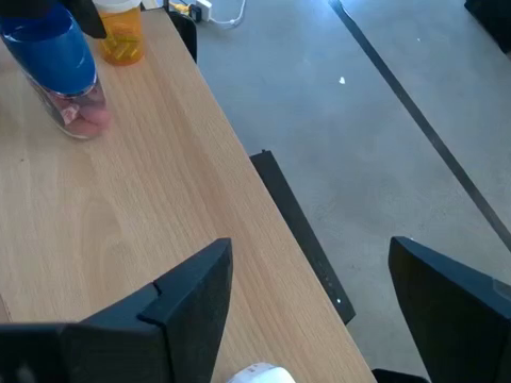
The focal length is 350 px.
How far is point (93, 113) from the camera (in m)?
0.24
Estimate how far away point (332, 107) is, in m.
1.65
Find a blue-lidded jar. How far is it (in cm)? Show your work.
Pixel: (44, 40)
Endpoints: (33, 86), (89, 50)
Span in the image = √((89 − 33)² + (86 − 50)²) = 67 px
True span ≈ 4.0 cm
Depth = focal length × true span ÷ span in the image = 350 × 4.0 ÷ 67 = 20.9 cm
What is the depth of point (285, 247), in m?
0.28
